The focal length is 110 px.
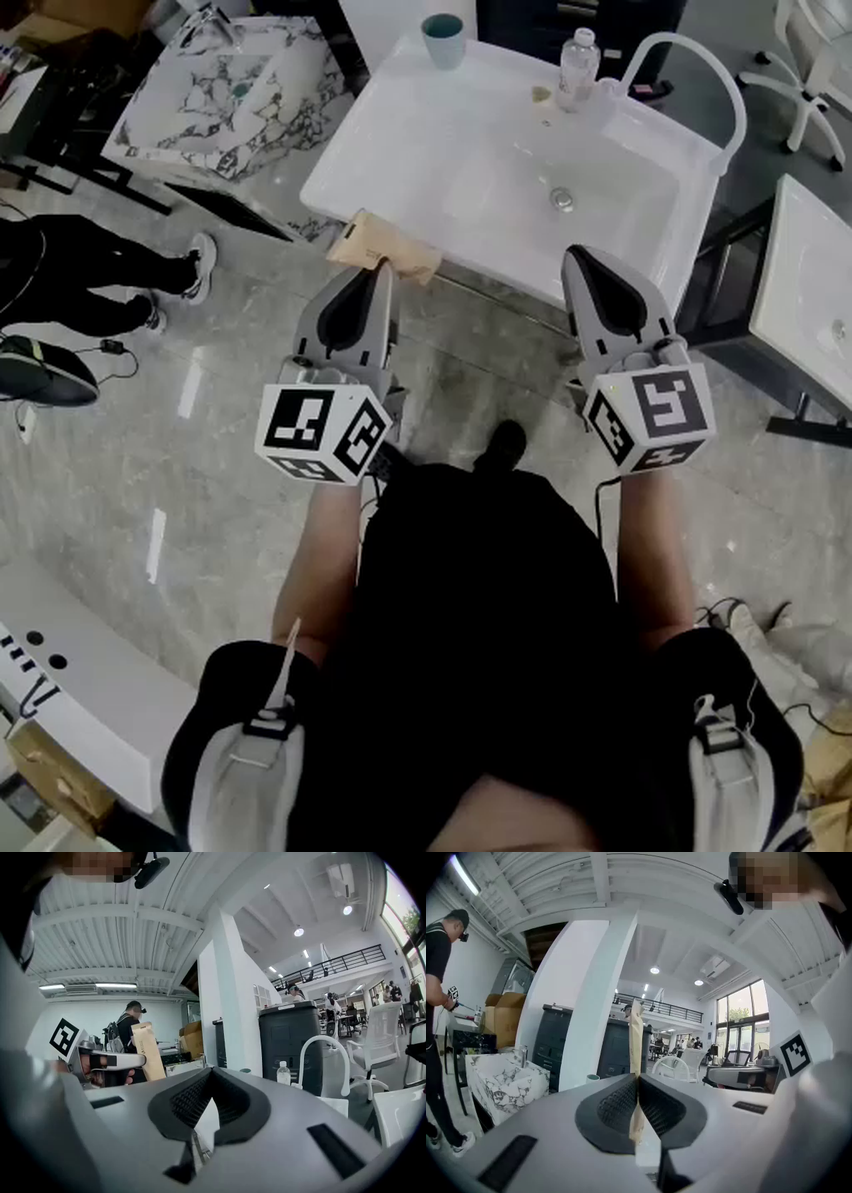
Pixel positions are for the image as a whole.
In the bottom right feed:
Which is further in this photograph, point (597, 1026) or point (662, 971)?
point (662, 971)

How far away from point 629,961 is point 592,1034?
261.35 inches

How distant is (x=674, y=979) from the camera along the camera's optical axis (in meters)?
6.626

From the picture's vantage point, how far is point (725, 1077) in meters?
0.144

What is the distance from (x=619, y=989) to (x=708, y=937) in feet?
20.015

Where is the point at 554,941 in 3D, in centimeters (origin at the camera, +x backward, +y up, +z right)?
(-99.4, 109.6, -112.8)

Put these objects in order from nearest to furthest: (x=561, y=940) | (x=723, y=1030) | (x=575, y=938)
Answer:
(x=561, y=940)
(x=575, y=938)
(x=723, y=1030)

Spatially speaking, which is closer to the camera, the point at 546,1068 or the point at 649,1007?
the point at 546,1068

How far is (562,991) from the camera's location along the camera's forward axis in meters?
1.359

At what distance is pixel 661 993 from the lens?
6.966m

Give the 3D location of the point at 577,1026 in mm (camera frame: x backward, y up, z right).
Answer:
(-667, -25, -418)

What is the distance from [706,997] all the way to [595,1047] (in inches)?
311.10

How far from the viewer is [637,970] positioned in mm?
6258

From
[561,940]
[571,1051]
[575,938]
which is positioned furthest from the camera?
[575,938]

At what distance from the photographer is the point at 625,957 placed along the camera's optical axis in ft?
3.288

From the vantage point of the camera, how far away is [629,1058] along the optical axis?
1.008 metres

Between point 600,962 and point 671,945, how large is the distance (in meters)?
5.474

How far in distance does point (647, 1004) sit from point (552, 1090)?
6.805 m

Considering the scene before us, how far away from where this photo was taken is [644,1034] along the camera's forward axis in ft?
3.624

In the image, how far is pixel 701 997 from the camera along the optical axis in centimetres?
659.9

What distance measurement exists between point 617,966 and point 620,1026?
54.9cm

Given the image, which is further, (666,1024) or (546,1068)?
(666,1024)

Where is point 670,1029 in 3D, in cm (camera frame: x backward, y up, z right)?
(-696.6, -47.6, 212.5)
